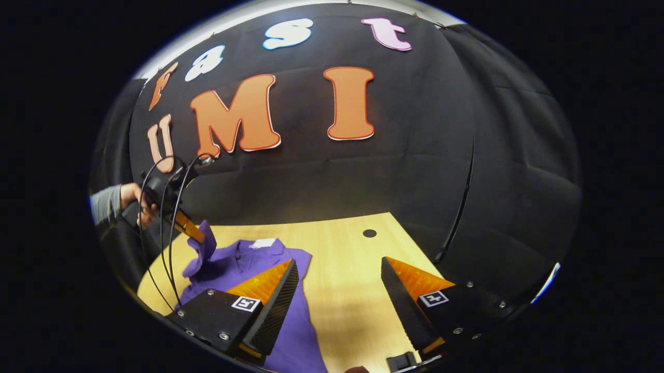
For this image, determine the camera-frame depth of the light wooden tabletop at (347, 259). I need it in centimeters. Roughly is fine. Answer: 50 cm
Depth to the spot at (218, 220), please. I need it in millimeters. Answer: 685 mm
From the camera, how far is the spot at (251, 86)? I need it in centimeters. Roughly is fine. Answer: 38 cm
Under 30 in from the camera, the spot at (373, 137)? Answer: yes
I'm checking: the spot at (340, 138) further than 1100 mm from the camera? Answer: no
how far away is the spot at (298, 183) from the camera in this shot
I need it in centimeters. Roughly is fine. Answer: 62 cm
